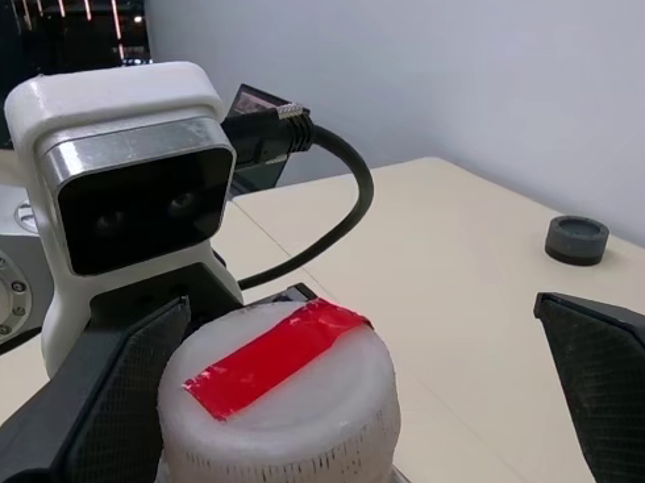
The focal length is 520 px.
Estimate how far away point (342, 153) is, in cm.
16.4
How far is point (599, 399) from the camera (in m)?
0.08
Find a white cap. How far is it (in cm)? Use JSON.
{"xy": [284, 479], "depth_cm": 7.5}
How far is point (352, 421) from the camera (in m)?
0.08
